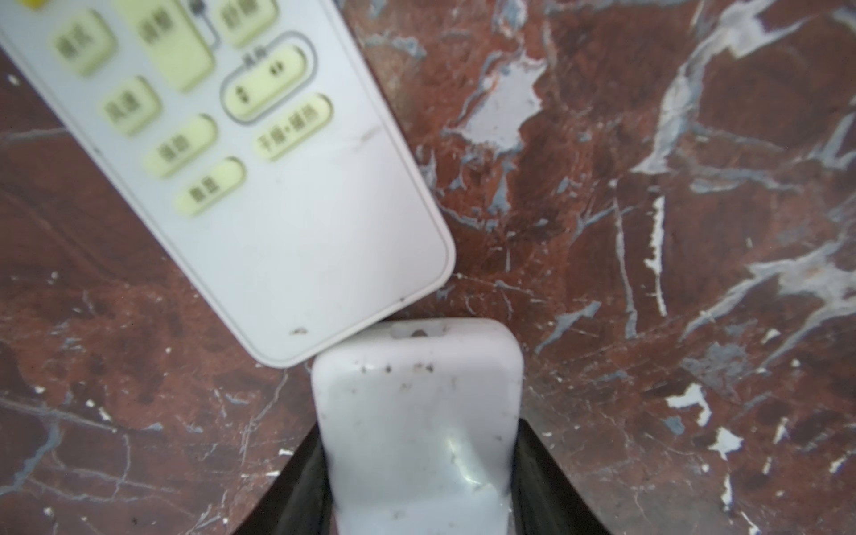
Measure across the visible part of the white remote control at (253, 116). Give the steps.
Real size ≈ 5.6 cm
Opposite edges: (135, 211), (352, 38)
Apparent size = sqrt((352 - 135)^2 + (211 - 38)^2) = 278 px
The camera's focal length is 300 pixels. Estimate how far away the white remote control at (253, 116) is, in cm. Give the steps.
Depth = focal length * real size / apparent size = 300 * 5.6 / 278 = 6.0 cm
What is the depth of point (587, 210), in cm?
7.6
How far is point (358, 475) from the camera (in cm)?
7.9
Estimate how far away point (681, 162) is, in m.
0.072
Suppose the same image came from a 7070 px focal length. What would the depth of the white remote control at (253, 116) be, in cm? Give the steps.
Depth = focal length * real size / apparent size = 7070 * 5.6 / 278 = 142.4 cm
